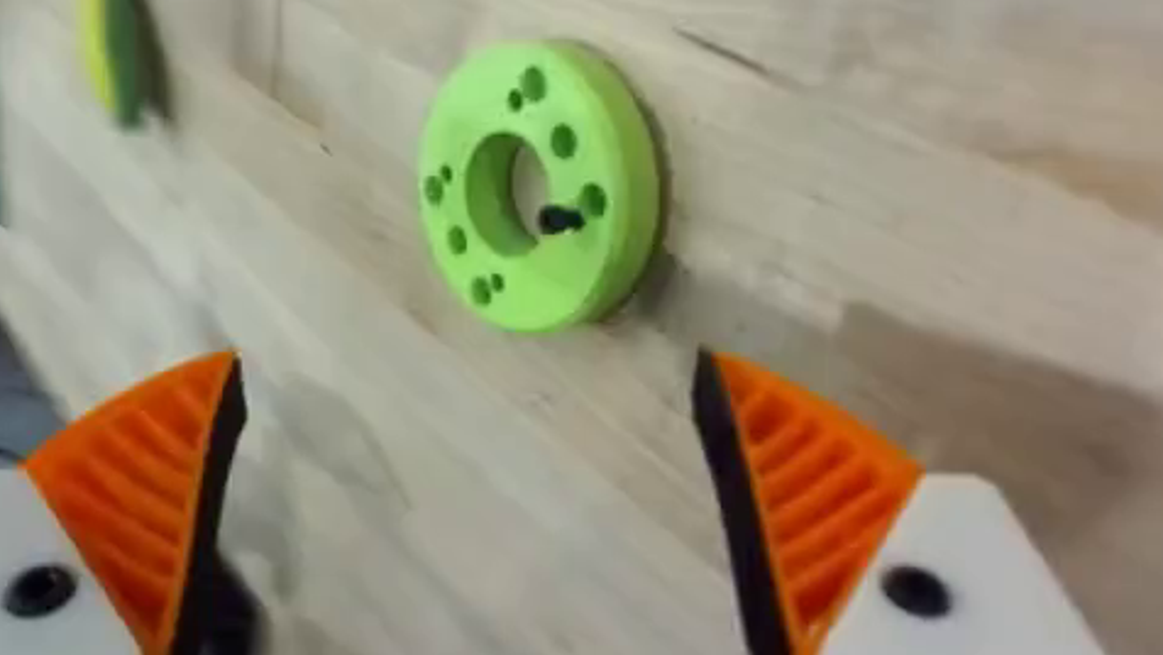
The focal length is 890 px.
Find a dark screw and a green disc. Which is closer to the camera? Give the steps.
Dark screw: pixel (25, 600), depth ≈ 13.4 cm
Green disc: pixel (536, 96), depth ≈ 27.6 cm
Comparison: 13.4 < 27.6
Answer: dark screw
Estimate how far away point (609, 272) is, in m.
0.261
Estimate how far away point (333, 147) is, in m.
0.383
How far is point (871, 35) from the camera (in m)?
0.211
